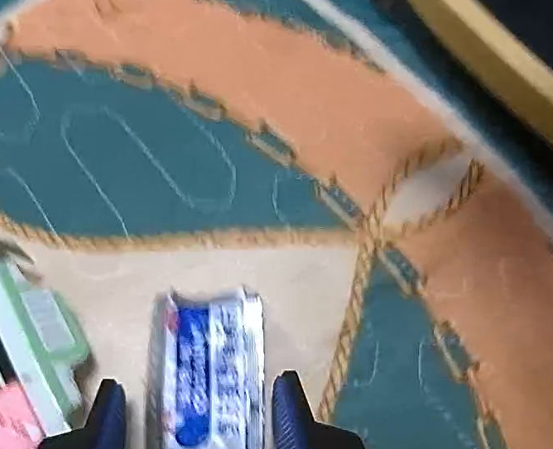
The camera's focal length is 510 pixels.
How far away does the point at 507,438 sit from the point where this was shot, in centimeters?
Its depth is about 12.4 cm.

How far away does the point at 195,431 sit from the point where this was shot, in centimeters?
Its depth is about 11.7 cm.

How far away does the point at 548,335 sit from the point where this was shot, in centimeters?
Its depth is about 13.6 cm.

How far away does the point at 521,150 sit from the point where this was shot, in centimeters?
Its depth is about 16.2 cm.

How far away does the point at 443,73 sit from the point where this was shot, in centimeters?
Its depth is about 17.4 cm.

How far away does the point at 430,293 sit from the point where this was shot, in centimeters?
Its depth is about 14.1 cm.

